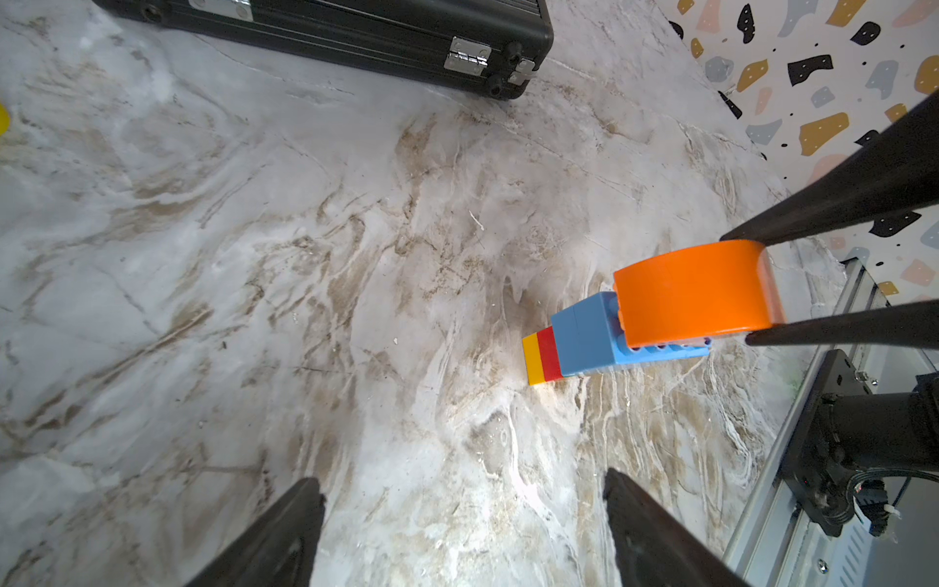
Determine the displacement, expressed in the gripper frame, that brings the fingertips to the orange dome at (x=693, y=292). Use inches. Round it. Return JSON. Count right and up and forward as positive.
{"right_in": 3, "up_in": 1, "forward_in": 2}
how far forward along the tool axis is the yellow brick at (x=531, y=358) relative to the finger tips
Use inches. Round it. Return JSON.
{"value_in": 5}
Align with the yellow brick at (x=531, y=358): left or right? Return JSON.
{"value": "right"}
